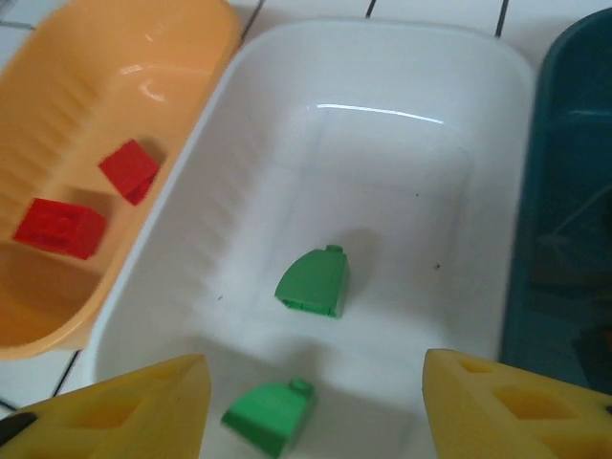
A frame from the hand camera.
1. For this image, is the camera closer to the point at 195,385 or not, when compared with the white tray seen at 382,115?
yes
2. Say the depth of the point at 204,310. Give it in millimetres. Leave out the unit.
224
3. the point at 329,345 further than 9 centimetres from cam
yes
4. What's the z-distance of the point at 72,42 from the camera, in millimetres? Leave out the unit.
282
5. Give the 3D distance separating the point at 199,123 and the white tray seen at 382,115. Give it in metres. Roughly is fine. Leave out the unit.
0.12
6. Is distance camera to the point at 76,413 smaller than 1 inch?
no
